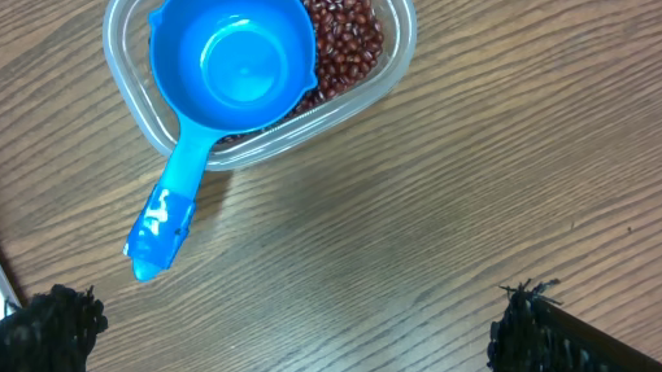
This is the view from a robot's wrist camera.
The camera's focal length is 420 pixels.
- The small blue scoop at pixel (231, 40) left of the gripper?
- yes
- What distance along the pointing axis separates the jaws from the small blue scoop at pixel (231, 40)? Tell me briefly.
- About 19.7 centimetres.
- in the cam frame, jaws up or down toward the small blue scoop at pixel (231, 40)
Answer in a sentence.
- Go up.
